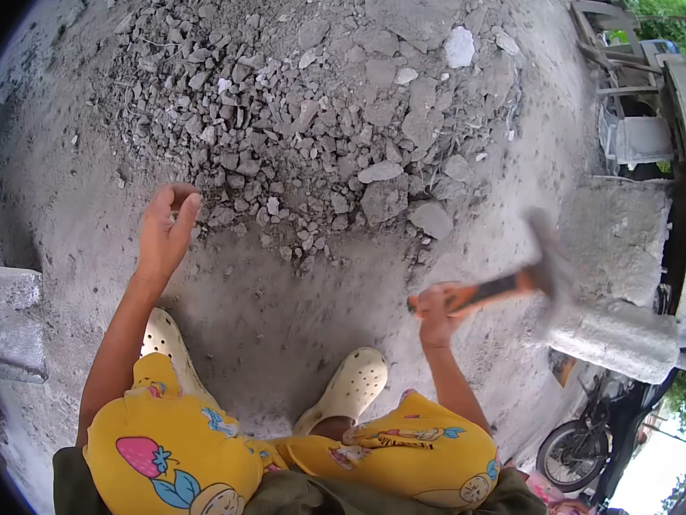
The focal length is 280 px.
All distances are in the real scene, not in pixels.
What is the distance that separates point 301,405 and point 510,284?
462 mm

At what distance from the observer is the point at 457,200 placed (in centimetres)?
54.7

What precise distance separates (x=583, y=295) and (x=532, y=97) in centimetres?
65.8

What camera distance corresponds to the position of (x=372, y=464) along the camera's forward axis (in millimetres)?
216

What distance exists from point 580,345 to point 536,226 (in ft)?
2.506

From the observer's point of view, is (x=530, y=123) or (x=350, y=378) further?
(x=530, y=123)

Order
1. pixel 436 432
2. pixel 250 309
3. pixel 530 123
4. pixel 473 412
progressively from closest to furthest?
pixel 436 432, pixel 473 412, pixel 250 309, pixel 530 123

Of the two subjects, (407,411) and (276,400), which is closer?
(407,411)

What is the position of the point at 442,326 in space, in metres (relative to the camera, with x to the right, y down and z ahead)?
(0.129, 0.091, 0.336)

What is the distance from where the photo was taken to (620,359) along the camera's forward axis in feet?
1.434

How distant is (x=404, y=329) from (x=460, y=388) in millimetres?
212

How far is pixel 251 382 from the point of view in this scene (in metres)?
0.448

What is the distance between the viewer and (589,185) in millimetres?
713

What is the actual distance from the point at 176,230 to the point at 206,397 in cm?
30.0

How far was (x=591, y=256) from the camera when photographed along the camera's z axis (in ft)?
2.028

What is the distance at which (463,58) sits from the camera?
1.055 feet

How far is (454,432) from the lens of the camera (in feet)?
0.683

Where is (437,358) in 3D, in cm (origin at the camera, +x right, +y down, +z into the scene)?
(13.2, 14.5, 35.5)

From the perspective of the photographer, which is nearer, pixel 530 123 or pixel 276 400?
pixel 276 400

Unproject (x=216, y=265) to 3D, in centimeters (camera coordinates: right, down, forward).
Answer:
(-19.8, 1.3, 39.7)

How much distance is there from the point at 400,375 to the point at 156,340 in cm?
49.9

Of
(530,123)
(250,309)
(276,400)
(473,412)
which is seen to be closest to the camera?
(473,412)

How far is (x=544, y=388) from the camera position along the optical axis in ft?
3.362
